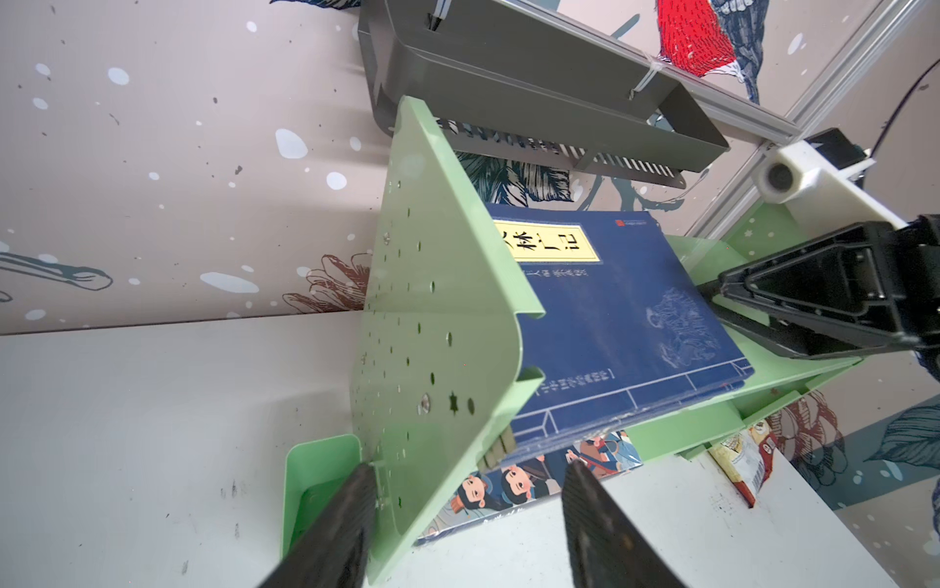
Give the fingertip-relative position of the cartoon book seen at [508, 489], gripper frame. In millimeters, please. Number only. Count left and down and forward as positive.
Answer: (-35, +173, +112)
